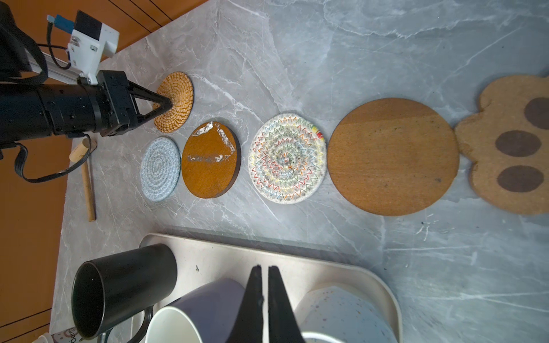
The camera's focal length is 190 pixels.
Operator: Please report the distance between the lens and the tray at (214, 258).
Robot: 274 millimeters
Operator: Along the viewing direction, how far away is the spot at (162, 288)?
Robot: 283 millimeters
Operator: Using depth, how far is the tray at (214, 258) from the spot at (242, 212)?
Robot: 76 millimeters
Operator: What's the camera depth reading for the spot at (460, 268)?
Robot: 164 millimeters
